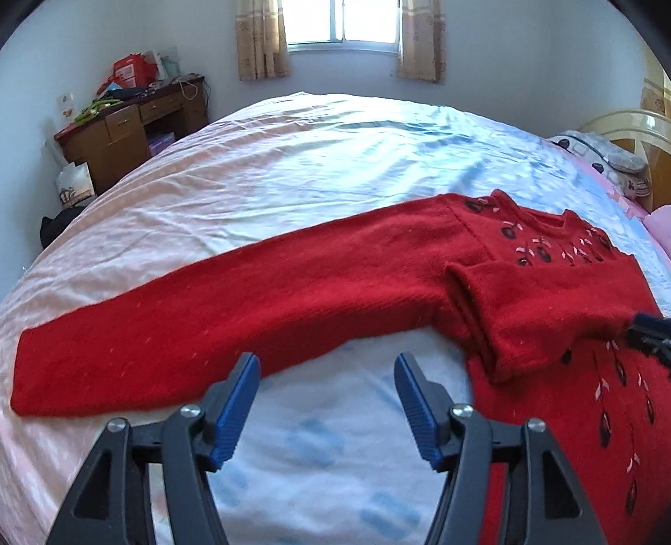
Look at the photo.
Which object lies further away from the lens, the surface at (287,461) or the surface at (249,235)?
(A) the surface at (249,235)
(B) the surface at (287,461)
(A)
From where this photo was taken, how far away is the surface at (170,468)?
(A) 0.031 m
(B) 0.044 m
(B)
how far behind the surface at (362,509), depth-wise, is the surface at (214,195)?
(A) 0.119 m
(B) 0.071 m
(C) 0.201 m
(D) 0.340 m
(C)
